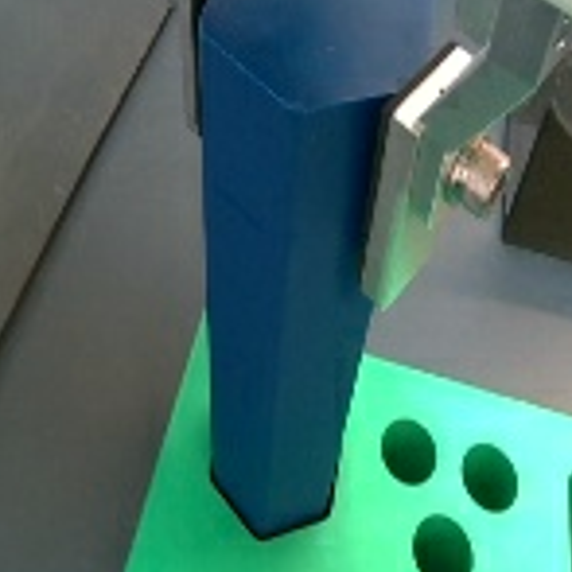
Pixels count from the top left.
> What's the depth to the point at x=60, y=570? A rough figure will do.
Roughly 0.26 m.
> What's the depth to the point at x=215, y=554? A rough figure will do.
Roughly 0.22 m.
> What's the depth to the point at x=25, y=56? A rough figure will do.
Roughly 0.34 m.
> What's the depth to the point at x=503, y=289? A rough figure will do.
Roughly 0.34 m.
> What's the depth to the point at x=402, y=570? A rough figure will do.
Roughly 0.22 m.
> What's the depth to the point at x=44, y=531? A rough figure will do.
Roughly 0.27 m.
